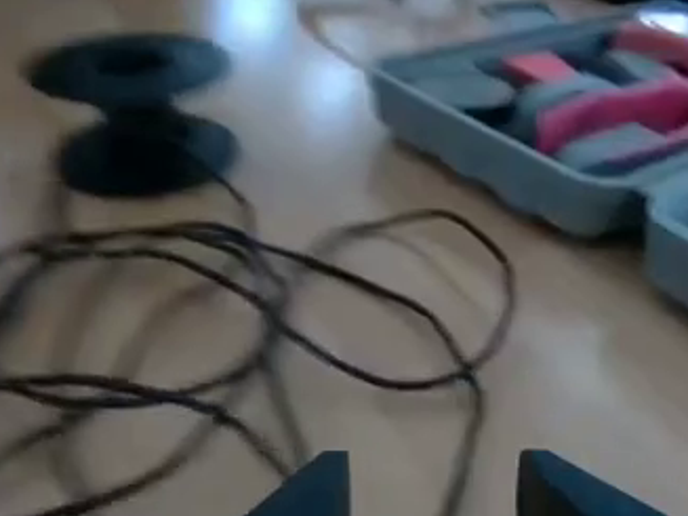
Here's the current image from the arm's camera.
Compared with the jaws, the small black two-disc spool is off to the left.
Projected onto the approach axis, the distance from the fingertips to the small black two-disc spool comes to 149 mm.
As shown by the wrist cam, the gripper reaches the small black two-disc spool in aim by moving up.
